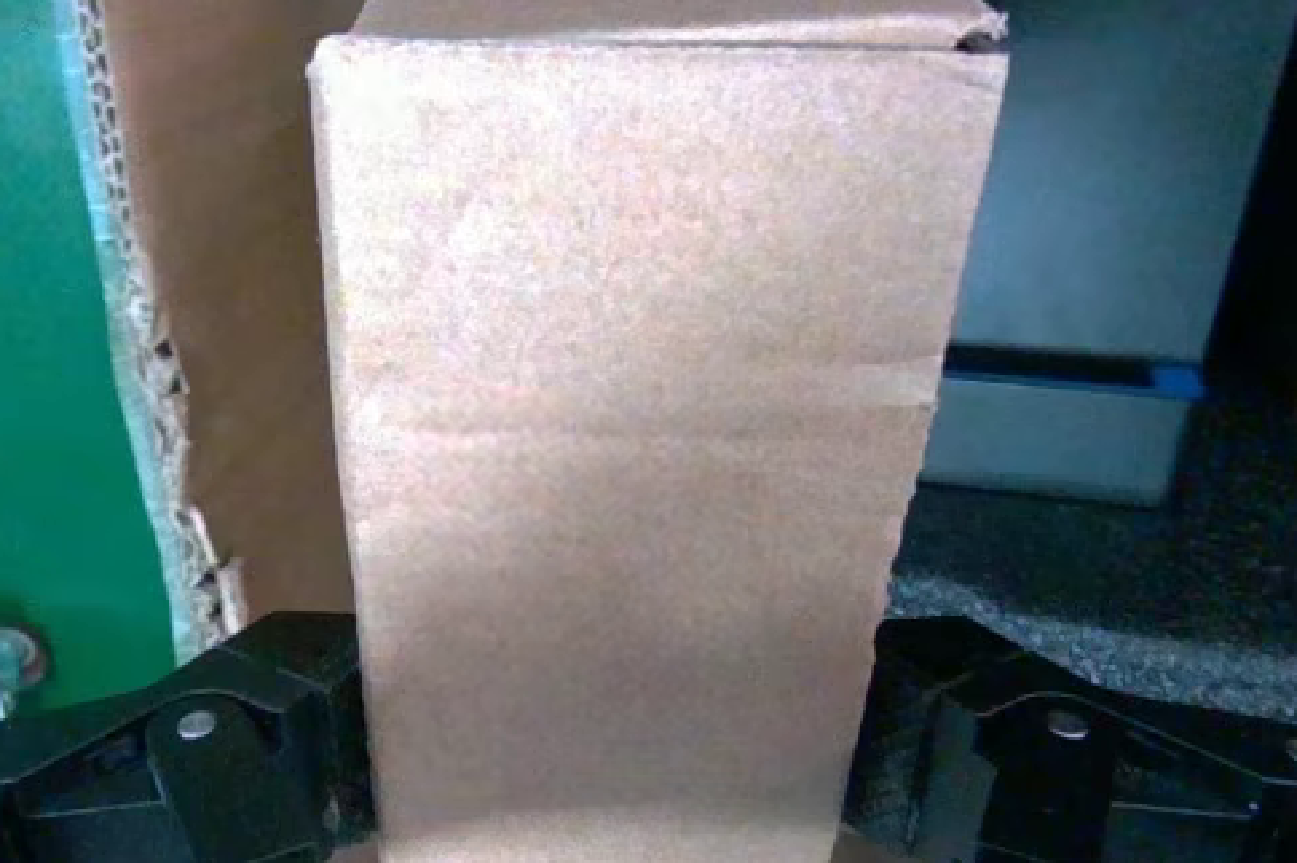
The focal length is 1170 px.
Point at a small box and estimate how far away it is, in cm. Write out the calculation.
Position in the image: (636, 489)
Edge pixels: (343, 513), (917, 470)
Span in the image = sqrt((917 - 343)^2 + (513 - 470)^2) = 576 px
Physical span ≈ 5.8 cm
Depth = focal length * physical span / span in the image = 1170 * 5.8 / 576 = 11.8 cm
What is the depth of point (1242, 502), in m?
0.372
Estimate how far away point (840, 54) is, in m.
0.096
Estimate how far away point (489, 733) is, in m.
0.134
